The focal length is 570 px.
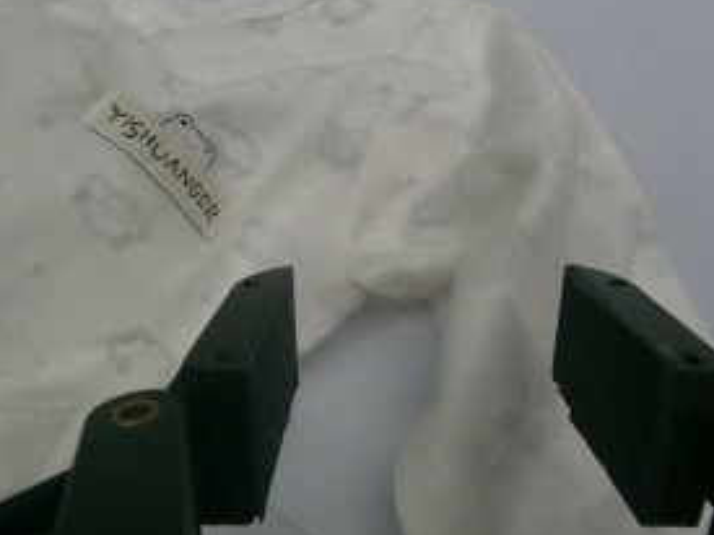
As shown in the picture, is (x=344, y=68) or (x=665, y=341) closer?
(x=665, y=341)

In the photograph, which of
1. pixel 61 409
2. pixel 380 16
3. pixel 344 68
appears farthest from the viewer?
pixel 380 16

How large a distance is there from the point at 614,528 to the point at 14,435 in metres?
0.118

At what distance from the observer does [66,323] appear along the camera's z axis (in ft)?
0.427

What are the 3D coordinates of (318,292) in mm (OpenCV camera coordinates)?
(-10, 7, 150)

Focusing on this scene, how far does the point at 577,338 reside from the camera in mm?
87

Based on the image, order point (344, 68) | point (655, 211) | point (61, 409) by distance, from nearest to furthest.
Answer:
1. point (61, 409)
2. point (655, 211)
3. point (344, 68)

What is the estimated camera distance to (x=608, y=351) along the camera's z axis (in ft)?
0.256

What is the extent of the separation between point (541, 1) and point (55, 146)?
0.171 meters

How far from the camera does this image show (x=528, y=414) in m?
0.099

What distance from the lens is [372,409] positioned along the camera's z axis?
0.437 ft

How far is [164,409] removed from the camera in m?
0.067

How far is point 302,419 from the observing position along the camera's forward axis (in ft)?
0.442

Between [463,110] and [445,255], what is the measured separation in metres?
0.058

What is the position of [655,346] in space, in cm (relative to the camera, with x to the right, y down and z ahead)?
(3.7, 1.0, 6.9)

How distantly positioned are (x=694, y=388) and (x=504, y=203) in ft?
0.280

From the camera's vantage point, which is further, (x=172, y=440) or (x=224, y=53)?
(x=224, y=53)

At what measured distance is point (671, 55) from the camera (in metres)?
0.188

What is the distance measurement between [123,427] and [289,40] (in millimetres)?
171

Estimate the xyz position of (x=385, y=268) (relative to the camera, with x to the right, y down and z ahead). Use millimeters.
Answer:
(8, 0, 147)

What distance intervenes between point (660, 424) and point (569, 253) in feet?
0.236

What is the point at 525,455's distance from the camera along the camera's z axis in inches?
3.86
